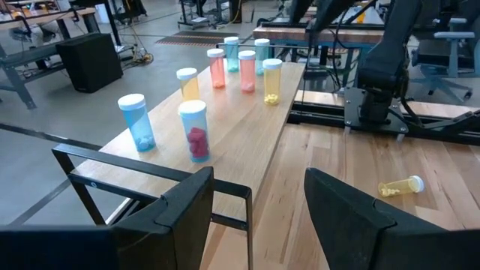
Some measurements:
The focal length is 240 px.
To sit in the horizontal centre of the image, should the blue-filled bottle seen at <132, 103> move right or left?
Right.
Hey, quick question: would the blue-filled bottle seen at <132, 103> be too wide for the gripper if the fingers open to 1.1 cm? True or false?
True.
